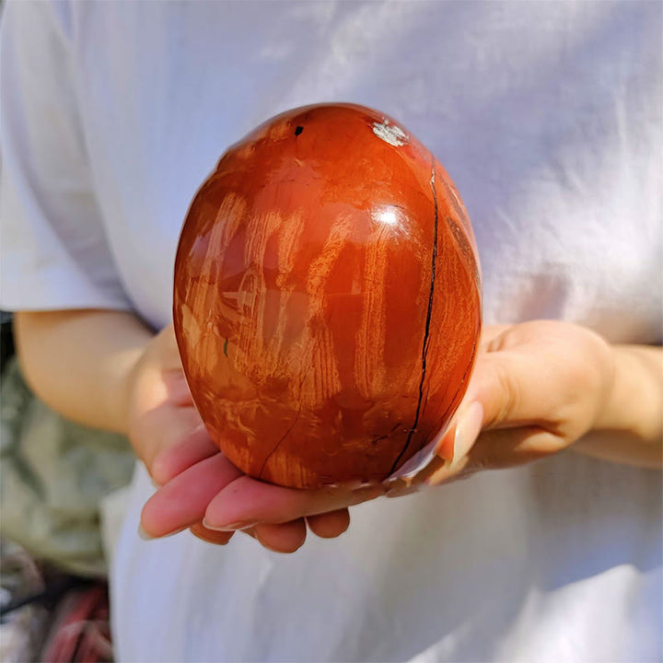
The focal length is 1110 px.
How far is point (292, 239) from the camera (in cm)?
39.6
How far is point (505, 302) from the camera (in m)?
0.525
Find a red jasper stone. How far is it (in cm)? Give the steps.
Location: (328, 297)
Edges: (317, 485), (336, 104)
Span in pixels = sqrt((336 - 317)**2 + (485 - 104)**2) = 381 px
True span ~ 14.0 cm
Distance = focal length * true span / span in pixels = 1110 * 14.0 / 381 = 40.8 cm
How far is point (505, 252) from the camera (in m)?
0.516
